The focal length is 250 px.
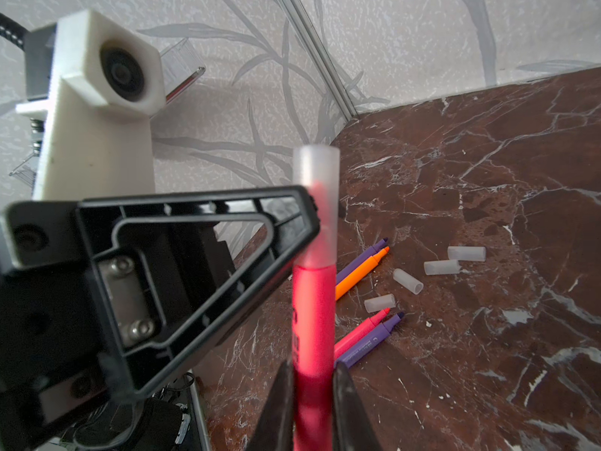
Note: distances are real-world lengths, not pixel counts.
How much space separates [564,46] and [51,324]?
2.090 ft

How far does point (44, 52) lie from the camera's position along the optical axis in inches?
4.31

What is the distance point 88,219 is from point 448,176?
0.43 metres

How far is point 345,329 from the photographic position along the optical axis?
1.089 ft

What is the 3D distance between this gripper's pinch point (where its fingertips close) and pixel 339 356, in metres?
0.23

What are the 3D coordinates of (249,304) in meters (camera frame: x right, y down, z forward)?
(-0.017, 0.025, 0.086)

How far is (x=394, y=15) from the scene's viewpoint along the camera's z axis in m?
0.52

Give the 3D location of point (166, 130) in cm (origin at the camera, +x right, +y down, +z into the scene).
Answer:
(-30.4, -20.1, 59.0)

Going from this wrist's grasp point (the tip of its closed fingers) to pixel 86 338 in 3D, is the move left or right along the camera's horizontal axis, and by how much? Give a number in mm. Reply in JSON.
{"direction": "left", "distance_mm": 75}

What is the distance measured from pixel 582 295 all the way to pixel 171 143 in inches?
27.85

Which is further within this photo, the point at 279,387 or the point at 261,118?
the point at 261,118

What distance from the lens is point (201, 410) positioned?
15.75 inches

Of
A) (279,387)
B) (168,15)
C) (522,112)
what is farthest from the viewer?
(168,15)

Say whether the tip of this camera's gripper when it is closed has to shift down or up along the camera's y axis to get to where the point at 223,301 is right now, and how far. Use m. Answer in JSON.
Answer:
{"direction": "up", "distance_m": 0.027}

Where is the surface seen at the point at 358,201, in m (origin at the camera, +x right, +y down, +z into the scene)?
(0.112, -0.042, 0.486)

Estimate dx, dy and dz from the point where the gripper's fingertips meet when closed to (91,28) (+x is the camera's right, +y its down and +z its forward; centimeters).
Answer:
(-8.5, -12.4, 1.0)

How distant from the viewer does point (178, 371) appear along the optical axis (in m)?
0.09

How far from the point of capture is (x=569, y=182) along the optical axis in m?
0.27

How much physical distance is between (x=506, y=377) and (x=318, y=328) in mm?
232

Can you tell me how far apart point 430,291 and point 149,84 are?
31.3 centimetres

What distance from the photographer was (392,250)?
1.195ft

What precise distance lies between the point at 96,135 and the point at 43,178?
0.03 meters

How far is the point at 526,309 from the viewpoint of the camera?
227 mm

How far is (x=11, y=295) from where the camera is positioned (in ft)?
0.25

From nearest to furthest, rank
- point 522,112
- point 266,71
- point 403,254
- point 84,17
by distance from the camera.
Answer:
point 84,17 → point 403,254 → point 522,112 → point 266,71

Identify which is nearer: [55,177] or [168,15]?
[55,177]

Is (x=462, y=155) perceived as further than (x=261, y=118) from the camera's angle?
No
